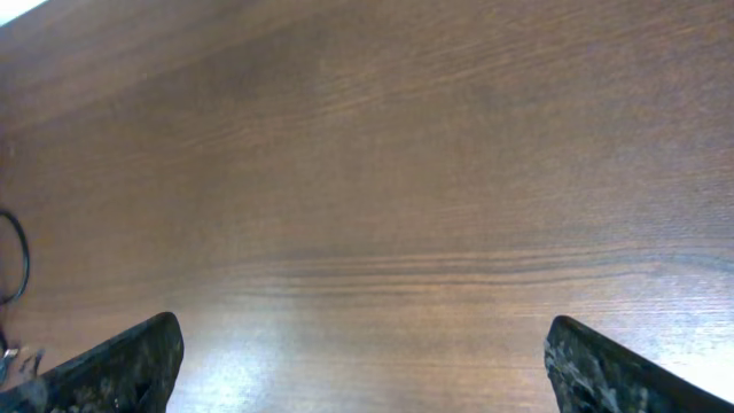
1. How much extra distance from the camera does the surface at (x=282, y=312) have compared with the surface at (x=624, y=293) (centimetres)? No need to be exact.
around 11 centimetres
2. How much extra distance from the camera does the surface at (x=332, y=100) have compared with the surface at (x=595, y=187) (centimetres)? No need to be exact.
around 7 centimetres
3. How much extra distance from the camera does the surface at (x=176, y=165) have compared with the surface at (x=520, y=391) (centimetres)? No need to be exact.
around 12 centimetres
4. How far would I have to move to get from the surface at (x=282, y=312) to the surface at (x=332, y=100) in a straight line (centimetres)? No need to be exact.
around 22 centimetres
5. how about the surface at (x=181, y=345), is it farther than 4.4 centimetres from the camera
yes
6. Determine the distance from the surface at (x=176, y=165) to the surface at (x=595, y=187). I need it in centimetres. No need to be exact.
around 42 centimetres
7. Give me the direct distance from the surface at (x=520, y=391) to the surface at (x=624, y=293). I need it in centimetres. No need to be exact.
around 12 centimetres
